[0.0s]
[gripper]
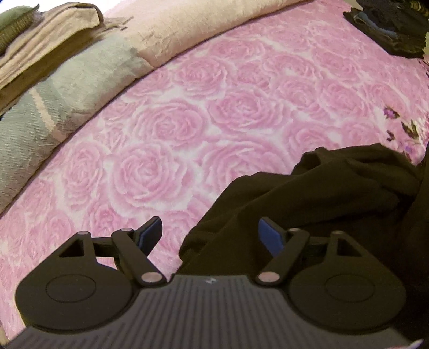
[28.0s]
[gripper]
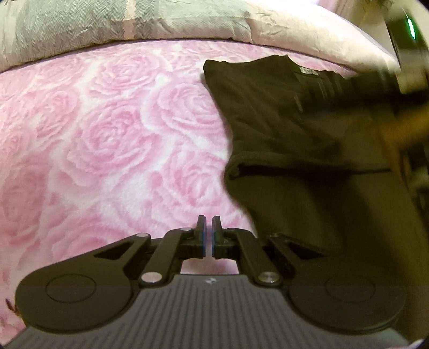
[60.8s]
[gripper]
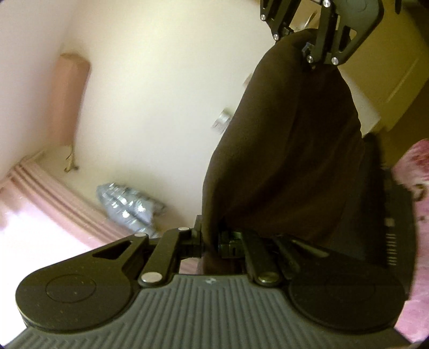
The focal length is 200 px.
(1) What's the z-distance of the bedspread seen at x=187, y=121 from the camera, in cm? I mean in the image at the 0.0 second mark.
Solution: 33.7 centimetres
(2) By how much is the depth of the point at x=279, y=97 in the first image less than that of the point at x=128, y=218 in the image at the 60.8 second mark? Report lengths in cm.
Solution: 157.9 centimetres
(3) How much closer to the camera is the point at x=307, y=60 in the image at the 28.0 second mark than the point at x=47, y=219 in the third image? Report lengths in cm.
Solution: 174.8 centimetres
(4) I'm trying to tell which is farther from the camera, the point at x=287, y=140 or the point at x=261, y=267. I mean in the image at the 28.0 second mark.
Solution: The point at x=287, y=140
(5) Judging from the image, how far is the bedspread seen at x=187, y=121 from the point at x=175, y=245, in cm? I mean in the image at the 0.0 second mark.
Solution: 20.4 centimetres
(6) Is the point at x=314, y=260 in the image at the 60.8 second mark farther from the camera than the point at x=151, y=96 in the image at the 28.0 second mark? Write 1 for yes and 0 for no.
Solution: 0
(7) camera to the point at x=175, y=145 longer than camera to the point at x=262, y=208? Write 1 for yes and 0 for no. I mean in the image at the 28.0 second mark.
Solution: 1
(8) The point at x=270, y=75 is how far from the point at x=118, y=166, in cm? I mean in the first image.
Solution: 33.8 centimetres
